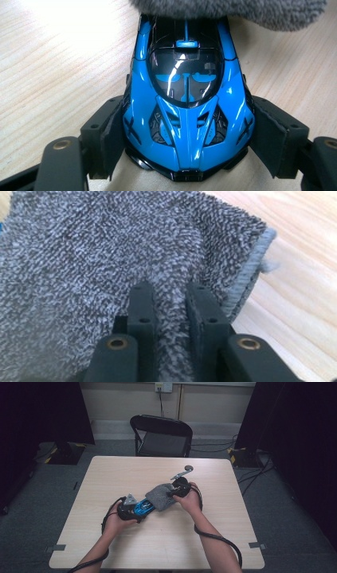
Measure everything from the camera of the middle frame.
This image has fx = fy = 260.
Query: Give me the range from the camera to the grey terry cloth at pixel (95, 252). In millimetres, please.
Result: ~113 mm
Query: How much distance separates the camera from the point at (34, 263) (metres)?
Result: ~0.110 m
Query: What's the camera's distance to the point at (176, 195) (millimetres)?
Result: ~130 mm
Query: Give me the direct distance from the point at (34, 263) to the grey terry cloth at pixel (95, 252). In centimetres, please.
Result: ~2.8 cm
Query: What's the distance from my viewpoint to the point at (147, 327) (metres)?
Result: ~0.070 m
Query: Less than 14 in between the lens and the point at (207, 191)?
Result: Yes
